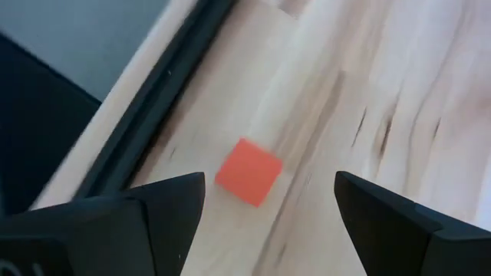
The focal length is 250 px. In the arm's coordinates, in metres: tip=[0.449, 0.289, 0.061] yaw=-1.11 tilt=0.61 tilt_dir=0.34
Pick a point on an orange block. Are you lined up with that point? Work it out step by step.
Orange block: pixel (248, 172)
Where the gripper would land, going straight down: (263, 187)
Offset right in the image ≈ -0.008 m
Offset up in the image ≈ 0.008 m
Image right, in the arm's axes = (cos(yaw), sin(yaw)) = (cos(-1.11), sin(-1.11)) = (0.445, -0.896)
Image up, in the arm's axes = (-sin(yaw), cos(yaw)) = (0.896, 0.445)
Move = offset right × image right + offset up × image up = -0.008 × (0.445, -0.896) + 0.008 × (0.896, 0.445) = (0.004, 0.011) m
Goal = tip + move = (0.449, 0.289) + (0.004, 0.011) = (0.453, 0.300) m
Distance to move = √(0.004² + 0.011²) = 0.012 m
Lined up (within 0.02 m)? 0.012 < 0.02, so yes
